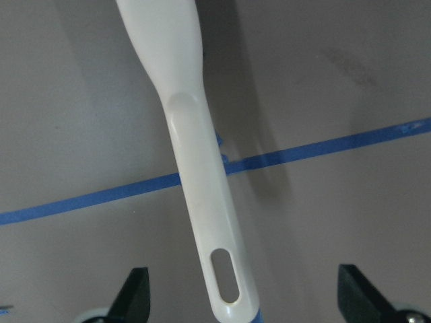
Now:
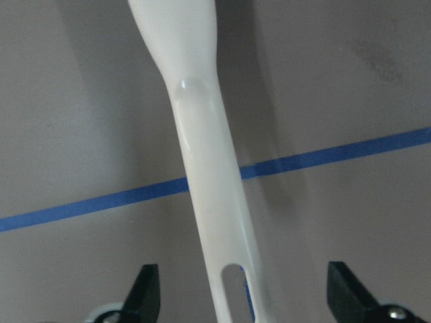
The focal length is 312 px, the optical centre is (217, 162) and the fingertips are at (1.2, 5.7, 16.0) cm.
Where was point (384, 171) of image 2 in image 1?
[359, 164]
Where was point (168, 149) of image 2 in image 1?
[165, 148]
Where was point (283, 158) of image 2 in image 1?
[268, 154]
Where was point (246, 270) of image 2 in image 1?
[231, 254]
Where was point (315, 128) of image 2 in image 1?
[295, 126]
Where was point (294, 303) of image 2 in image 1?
[281, 281]
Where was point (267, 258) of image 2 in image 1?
[256, 242]
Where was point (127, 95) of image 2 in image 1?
[126, 99]
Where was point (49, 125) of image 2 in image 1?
[57, 127]
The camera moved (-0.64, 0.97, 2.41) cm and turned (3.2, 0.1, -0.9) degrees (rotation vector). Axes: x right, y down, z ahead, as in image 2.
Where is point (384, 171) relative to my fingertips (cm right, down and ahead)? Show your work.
In image 1: (359, 164)
Lens distortion: small
With the camera's turn undone = (359, 164) rotated by (-3.2, -0.1, 0.9) degrees = (358, 184)
Parallax in x = 358 - 384 = -26 px
Pixels from centre = 358 - 217 = 141 px
Depth = (focal length * move right - pixels from centre * move ahead) / parallax = (312 * (-0.64) - 141 * 2.41) / (-26) = (-199.68 - 339.81) / (-26) = -539.49 / (-26) = 20.7 cm
Right of the camera = (x - centre x) * depth / focal length = (384 - 217) * 20.7 / 312 = 11.1 cm
Down from the camera = (y - centre y) * depth / focal length = (171 - 162) * 20.7 / 312 = 0.6 cm
Offset = (right, down, depth) - fingertips = (11.1, 0.6, 20.7) - (1.2, 5.7, 16.0) = (9.9, -5.1, 4.7) cm
Between the fingers? no
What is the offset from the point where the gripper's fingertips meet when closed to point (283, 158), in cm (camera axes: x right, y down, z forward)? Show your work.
In image 1: (268, 154)
Lens distortion: small
With the camera's turn undone = (268, 154) rotated by (-3.2, -0.1, 0.9) degrees = (267, 172)
Parallax in x = 267 - 283 = -16 px
Pixels from centre = 267 - 217 = 50 px
Depth = (focal length * move right - pixels from centre * move ahead) / parallax = (312 * (-0.64) - 50 * 2.41) / (-16) = (-199.68 - 120.5) / (-16) = -320.18 / (-16) = 20.0 cm
Right of the camera = (x - centre x) * depth / focal length = (283 - 217) * 20.0 / 312 = 4.2 cm
Down from the camera = (y - centre y) * depth / focal length = (158 - 162) * 20.0 / 312 = -0.3 cm
Offset = (right, down, depth) - fingertips = (4.2, -0.3, 20.0) - (1.2, 5.7, 16.0) = (3.0, -6.0, 4.0) cm
Between the fingers? no
